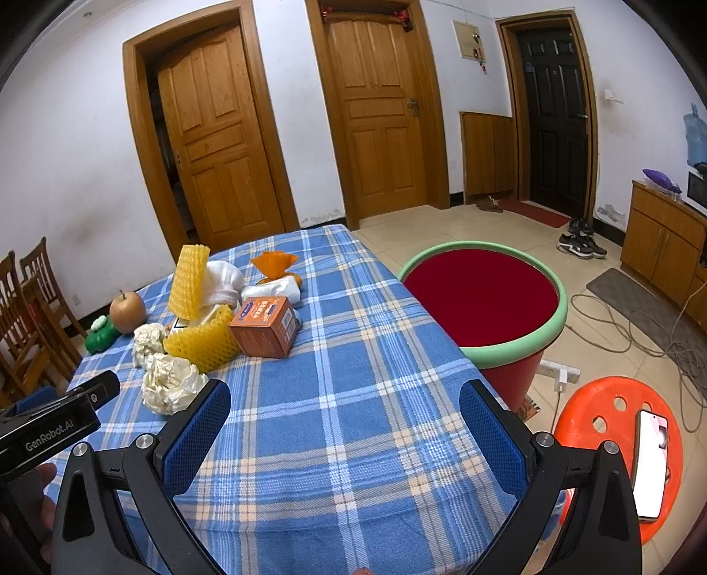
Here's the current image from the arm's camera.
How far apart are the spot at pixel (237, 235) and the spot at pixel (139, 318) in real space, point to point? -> roughly 195.1 cm
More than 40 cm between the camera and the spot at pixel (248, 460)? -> no
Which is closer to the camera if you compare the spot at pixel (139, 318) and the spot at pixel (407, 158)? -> the spot at pixel (139, 318)
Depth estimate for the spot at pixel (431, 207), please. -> roughly 231.8 cm
